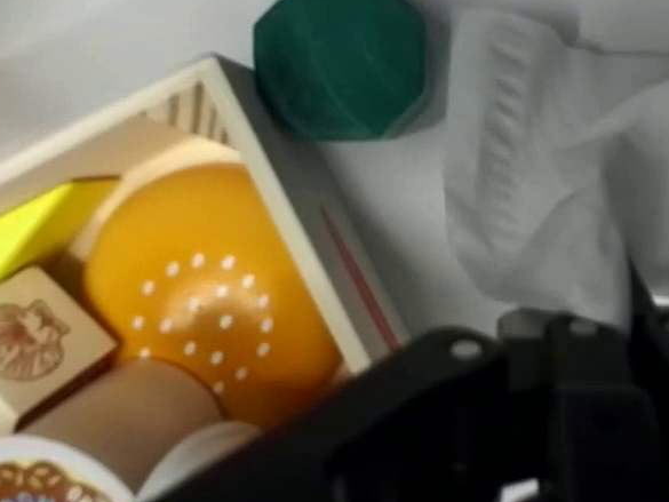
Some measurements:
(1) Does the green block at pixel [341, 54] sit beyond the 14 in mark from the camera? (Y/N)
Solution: N
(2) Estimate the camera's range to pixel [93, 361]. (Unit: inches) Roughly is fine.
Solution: 8 in.
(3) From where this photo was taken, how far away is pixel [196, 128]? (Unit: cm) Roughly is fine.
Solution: 19 cm from the camera.
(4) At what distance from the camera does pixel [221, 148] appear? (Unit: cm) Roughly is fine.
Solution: Roughly 22 cm.
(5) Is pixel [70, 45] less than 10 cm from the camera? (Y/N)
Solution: N
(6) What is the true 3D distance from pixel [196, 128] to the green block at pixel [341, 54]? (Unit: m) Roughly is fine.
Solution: Best guess: 0.04 m.
